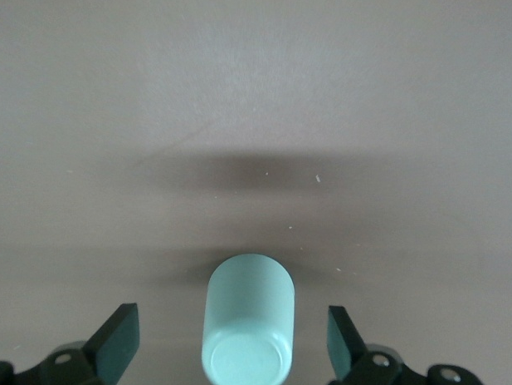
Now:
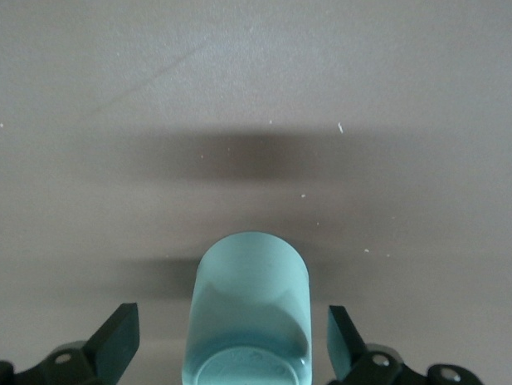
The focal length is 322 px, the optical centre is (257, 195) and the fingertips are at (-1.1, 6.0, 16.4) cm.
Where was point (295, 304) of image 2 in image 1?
[282, 308]
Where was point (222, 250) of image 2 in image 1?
[229, 268]
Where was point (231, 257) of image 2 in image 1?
[236, 273]
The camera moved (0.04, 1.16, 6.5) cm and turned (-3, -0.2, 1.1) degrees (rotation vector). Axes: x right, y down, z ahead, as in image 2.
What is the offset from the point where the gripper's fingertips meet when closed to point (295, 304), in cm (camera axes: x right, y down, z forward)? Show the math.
Same point in image 1: (282, 308)
Lens distortion: small
Without the rotation = (282, 308) rotated by (3, 0.2, -1.1) degrees = (285, 289)
Parallax in y = 289 - 304 = -15 px
Pixels from centre = 289 - 195 = 94 px
Depth = (focal length * move down - pixels from centre * move ahead) / parallax = (322 * 1.16 - 94 * 6.5) / (-15) = (373.52 - 611) / (-15) = -237.48 / (-15) = 15.8 cm
Right of the camera = (x - centre x) * depth / focal length = (295 - 257) * 15.8 / 322 = 1.9 cm
Down from the camera = (y - centre y) * depth / focal length = (304 - 195) * 15.8 / 322 = 5.3 cm
Offset = (right, down, depth) - fingertips = (1.9, 5.3, 15.8) - (-1.1, 6.0, 16.4) = (3.0, -0.7, -0.6) cm
Is that point where the fingertips would close? maybe
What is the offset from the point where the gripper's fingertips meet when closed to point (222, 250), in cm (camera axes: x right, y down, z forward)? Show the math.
Same point in image 1: (229, 268)
Lens distortion: small, but the parallax is too slight for a reliable depth
Depth by eye ≈ 19.2 cm
Right of the camera = (x - centre x) * depth / focal length = (222 - 257) * 19.2 / 322 = -2.1 cm
Down from the camera = (y - centre y) * depth / focal length = (250 - 195) * 19.2 / 322 = 3.3 cm
Offset = (right, down, depth) - fingertips = (-2.1, 3.3, 19.2) - (-1.1, 6.0, 16.4) = (-1.0, -2.7, 2.8) cm
Is that point where the fingertips would close? no
